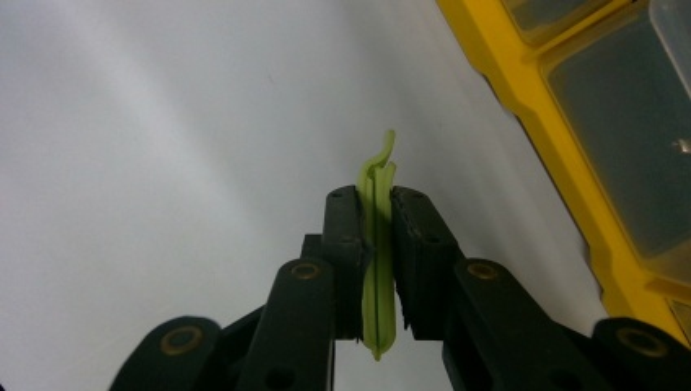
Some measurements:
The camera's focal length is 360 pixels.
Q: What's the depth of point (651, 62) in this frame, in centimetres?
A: 11.3
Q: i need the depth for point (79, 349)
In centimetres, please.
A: 18.1
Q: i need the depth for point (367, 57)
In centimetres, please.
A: 18.3
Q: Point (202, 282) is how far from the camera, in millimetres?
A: 183
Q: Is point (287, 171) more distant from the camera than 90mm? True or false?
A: True.
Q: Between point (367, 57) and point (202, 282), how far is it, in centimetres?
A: 14.4
